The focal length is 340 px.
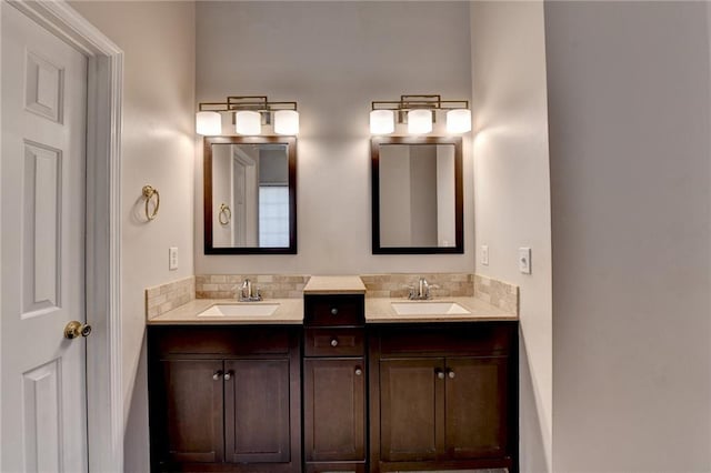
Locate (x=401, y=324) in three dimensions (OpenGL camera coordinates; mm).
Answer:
(234, -448, -1744)

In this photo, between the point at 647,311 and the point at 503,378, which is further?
the point at 503,378

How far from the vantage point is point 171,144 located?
1.98 meters

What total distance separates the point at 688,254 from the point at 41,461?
2.59 meters

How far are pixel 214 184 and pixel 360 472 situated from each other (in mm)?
1890

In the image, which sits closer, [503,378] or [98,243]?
[98,243]

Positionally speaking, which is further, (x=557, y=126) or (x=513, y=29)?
(x=513, y=29)

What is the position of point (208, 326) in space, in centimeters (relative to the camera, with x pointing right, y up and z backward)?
(-73, -45, -171)

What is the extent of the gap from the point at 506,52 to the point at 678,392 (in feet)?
5.65

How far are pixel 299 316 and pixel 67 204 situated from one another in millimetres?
1086

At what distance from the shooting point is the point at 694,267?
4.58 feet

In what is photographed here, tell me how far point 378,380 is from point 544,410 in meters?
0.75

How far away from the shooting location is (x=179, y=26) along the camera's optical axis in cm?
204

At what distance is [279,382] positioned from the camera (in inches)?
67.9

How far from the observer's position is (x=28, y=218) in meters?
1.19

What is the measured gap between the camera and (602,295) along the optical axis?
1.40 metres

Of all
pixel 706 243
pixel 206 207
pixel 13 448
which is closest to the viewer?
pixel 13 448

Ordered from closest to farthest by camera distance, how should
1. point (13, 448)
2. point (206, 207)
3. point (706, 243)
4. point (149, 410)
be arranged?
1. point (13, 448)
2. point (706, 243)
3. point (149, 410)
4. point (206, 207)

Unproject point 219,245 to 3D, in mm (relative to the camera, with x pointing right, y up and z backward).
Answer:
(-900, -62, -2275)

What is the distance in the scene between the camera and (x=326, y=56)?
2.29 meters

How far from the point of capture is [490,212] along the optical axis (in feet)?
6.70

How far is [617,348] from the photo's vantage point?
140 centimetres

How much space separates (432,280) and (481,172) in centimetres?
75
